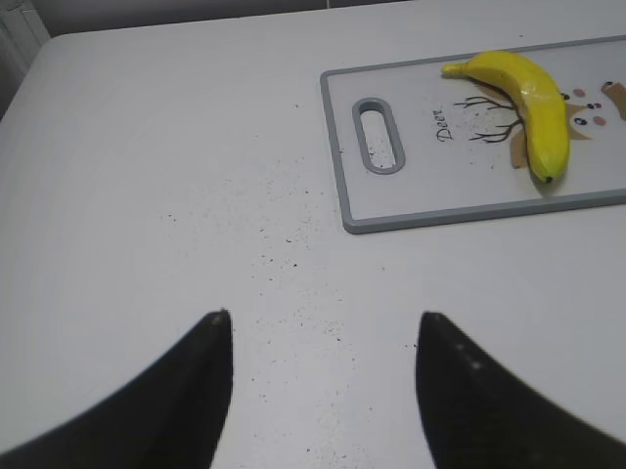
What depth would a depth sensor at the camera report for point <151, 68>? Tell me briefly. 58.0 cm, roughly.
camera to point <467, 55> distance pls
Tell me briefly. About 54.5 cm from the camera.
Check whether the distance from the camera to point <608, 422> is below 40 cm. yes
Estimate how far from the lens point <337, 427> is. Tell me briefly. Roughly 31.6 cm.
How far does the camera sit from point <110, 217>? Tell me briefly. About 44.0 cm from the camera.
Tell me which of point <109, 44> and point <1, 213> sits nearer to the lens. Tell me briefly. I'd say point <1, 213>.
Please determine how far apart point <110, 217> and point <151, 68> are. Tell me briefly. Roughly 22.7 cm.
